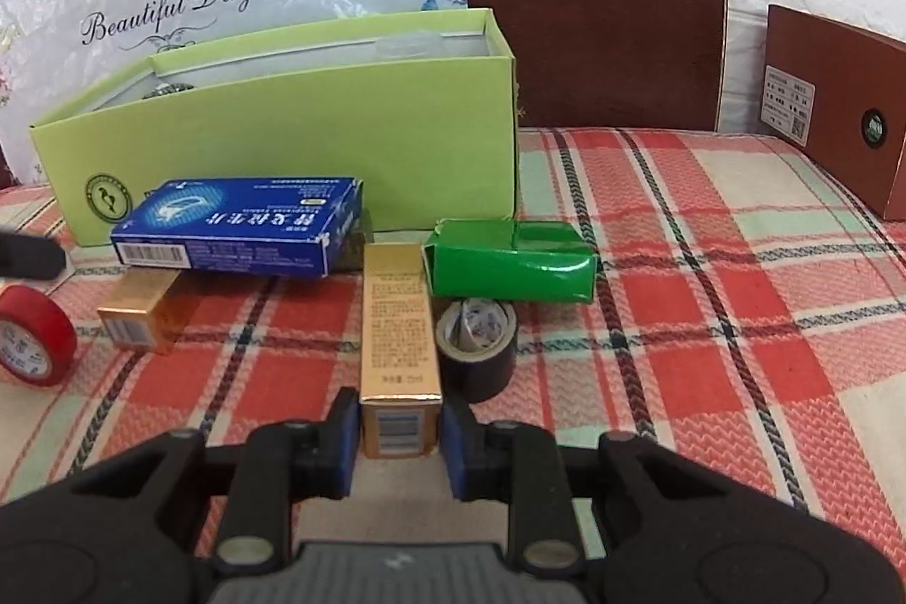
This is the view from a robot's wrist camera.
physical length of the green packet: 6.4 centimetres
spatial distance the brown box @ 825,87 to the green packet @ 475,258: 31.3 centimetres
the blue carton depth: 20.5 centimetres
